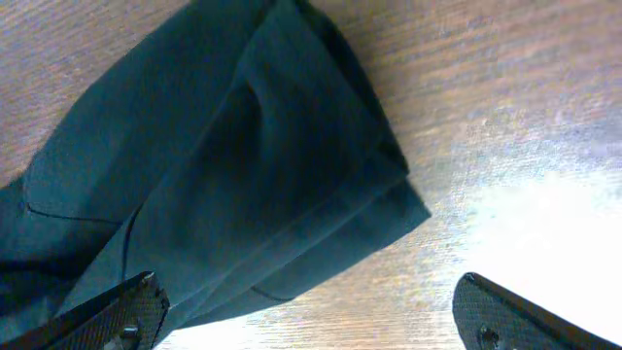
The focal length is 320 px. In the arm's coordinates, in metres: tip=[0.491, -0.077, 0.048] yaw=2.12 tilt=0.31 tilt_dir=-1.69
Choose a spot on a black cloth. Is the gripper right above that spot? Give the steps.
Black cloth: pixel (215, 176)
Where the gripper would land: (334, 229)
Offset right in the image ≈ -0.055 m
Offset up in the image ≈ 0.022 m
Image right, in the arm's axes = (cos(yaw), sin(yaw)) = (cos(2.12), sin(2.12)) = (-0.522, 0.853)
Image up, in the arm's axes = (-sin(yaw), cos(yaw)) = (-0.853, -0.522)
Move = offset right · image right + offset up · image up = -0.055 · (-0.522, 0.853) + 0.022 · (-0.853, -0.522) = (0.010, -0.058) m
New position = tip + move = (0.491, -0.077) + (0.010, -0.058) = (0.501, -0.135) m
Distance to move = √(0.010² + (-0.058)²) = 0.059 m
Lined up (within 0.02 m)? 0.059 ≥ 0.02, so no
